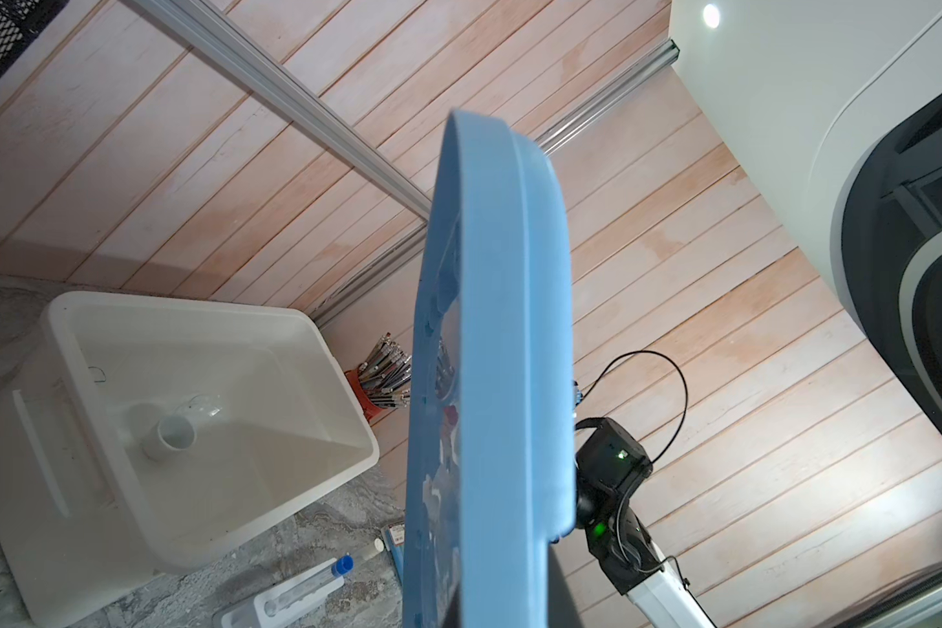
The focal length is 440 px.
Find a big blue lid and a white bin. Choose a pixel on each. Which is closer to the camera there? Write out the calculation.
Big blue lid: pixel (485, 542), depth ≈ 6.1 cm
White bin: pixel (106, 515), depth ≈ 31.9 cm
Comparison: 6.1 < 31.9
Answer: big blue lid
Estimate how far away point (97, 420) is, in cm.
32.2
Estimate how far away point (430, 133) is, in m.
0.733
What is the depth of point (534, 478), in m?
0.064
